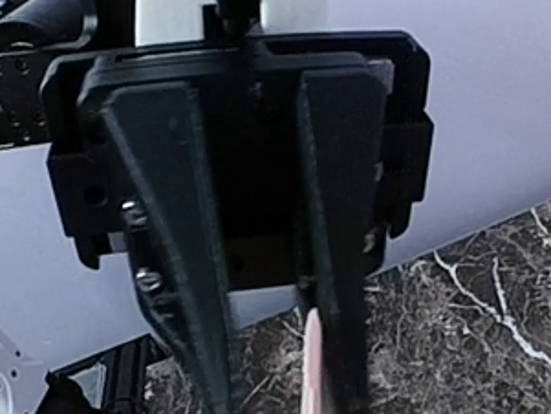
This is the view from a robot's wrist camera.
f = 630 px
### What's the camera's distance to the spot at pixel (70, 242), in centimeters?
69.0 cm

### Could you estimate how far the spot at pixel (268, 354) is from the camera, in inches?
25.1 in

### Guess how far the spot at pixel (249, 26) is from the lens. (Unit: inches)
6.2 in

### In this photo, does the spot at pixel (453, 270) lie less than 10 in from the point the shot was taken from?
No

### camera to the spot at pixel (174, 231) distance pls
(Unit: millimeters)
116 mm

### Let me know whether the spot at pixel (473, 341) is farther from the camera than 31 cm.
Yes

